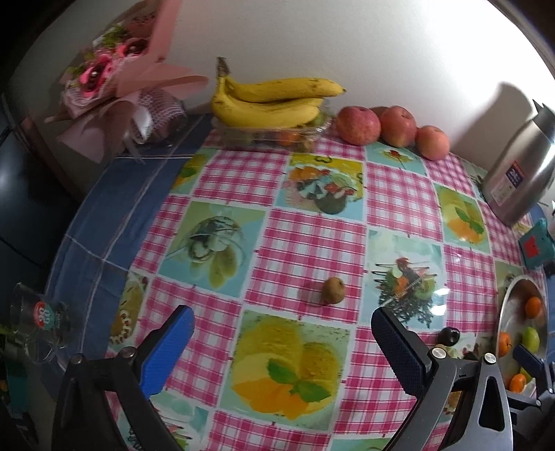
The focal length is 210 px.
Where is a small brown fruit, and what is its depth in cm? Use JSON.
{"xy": [334, 287], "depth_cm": 20.0}
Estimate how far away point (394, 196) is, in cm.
27.2
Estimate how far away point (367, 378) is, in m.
0.176
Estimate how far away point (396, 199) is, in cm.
26.9
